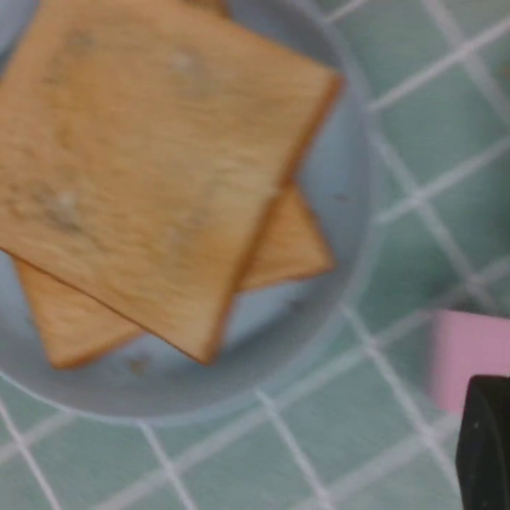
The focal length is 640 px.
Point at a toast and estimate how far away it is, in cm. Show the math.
Pixel: (122, 171)
Edge pixels: (6, 72), (268, 217)
Size in pixels = sqrt((268 - 6)^2 + (217 - 72)^2) = 299 px
True size: about 11.2 cm
Distance = focal length * true size / size in pixels = 640 * 11.2 / 299 = 24.0 cm
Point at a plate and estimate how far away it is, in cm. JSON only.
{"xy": [146, 384], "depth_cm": 25.4}
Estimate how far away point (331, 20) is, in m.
0.27
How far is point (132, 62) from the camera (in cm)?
24.1
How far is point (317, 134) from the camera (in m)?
0.24
